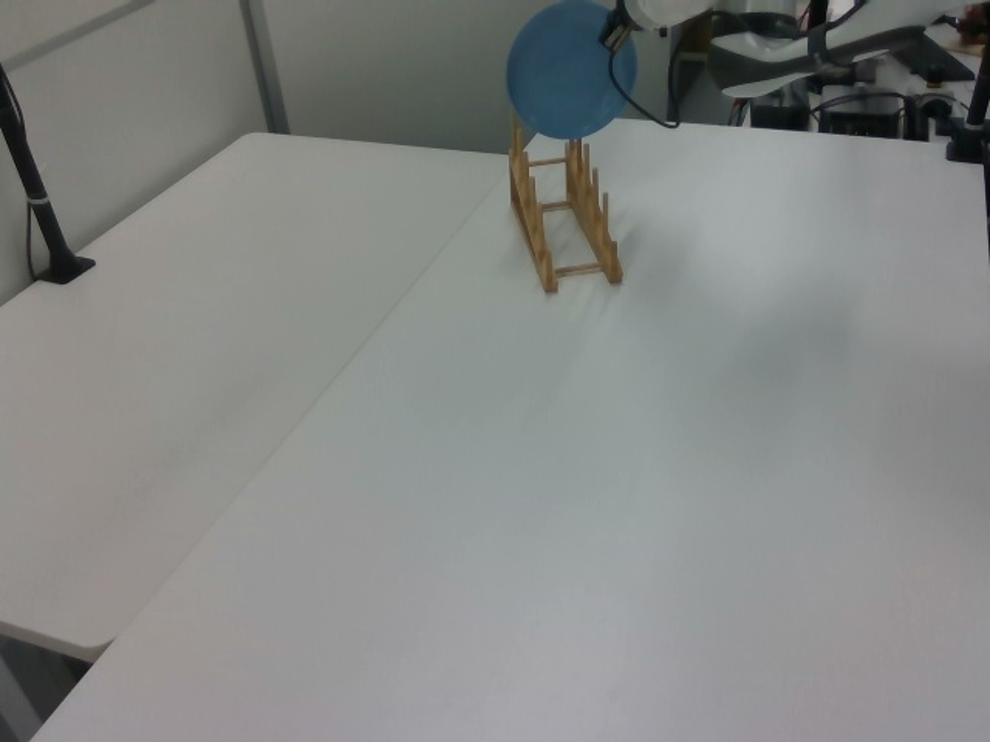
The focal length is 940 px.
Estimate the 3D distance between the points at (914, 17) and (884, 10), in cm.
3.1
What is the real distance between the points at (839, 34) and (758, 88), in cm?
12.4
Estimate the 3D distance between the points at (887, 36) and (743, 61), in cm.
16.9
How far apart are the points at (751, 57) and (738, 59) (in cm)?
1.4
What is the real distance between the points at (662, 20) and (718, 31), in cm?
7.3
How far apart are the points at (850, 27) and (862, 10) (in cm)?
2.2
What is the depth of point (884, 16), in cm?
95.9
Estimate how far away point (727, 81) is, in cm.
111.5
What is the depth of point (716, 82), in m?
1.135
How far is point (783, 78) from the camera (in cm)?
108.6
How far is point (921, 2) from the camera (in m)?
0.934
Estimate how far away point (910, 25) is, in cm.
96.1
